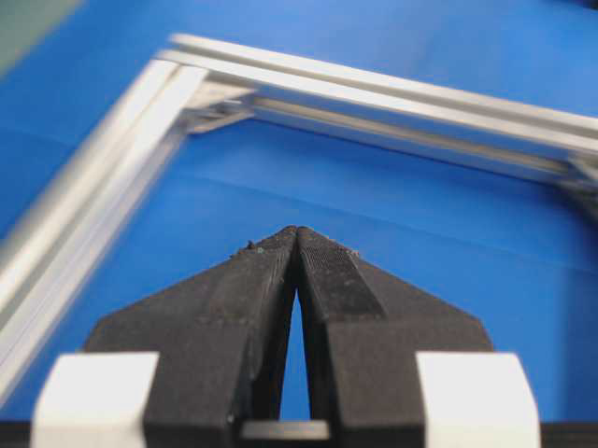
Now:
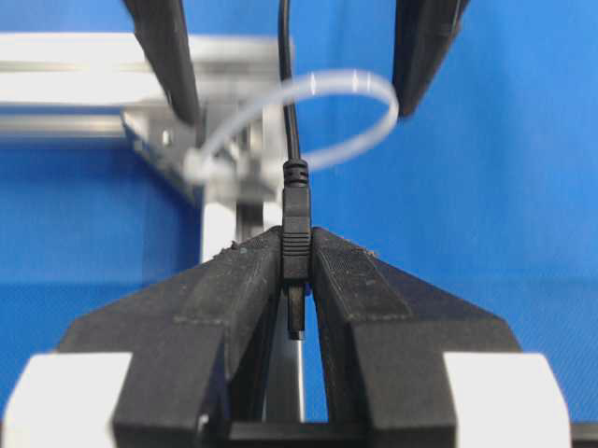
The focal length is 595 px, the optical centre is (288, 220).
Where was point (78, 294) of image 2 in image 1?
[524, 259]
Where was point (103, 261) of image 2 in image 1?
[538, 245]
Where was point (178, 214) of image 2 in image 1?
[587, 230]
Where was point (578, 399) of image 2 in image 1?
out of view
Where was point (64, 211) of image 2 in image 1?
[509, 210]
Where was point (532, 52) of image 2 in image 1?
out of view
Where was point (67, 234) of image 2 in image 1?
[513, 224]
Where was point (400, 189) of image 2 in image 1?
out of view
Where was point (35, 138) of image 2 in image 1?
[493, 163]
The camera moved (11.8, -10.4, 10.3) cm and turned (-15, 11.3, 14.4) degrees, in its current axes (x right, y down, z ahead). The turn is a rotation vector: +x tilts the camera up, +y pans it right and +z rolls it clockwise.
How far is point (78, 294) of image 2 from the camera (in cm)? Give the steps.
Same point in image 1: (524, 259)
Lens distortion: small
Corrected for the turn = (524, 259) rotated by (15, -11.3, -14.4) degrees = (385, 61)
Disparity in x = 385 − 78 = 307 px
Pixels from centre = 385 − 288 = 97 px
Depth = (focal length × move right − pixels from centre × move ahead) / disparity = (595 × 11.8 − 97 × 10.3) / 307 = (7021 − 999.1) / 307 = 6021.9 / 307 = 19.6 cm
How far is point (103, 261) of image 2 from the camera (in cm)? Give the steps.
Same point in image 1: (538, 245)
Lens distortion: small
Corrected for the turn = (538, 245) rotated by (15, -11.3, -14.4) degrees = (395, 44)
Disparity in x = 395 − 103 = 292 px
Pixels from centre = 395 − 288 = 107 px
Depth = (focal length × move right − pixels from centre × move ahead) / disparity = (595 × 11.8 − 107 × 10.3) / 292 = (7021 − 1102.1) / 292 = 5918.9 / 292 = 20.3 cm
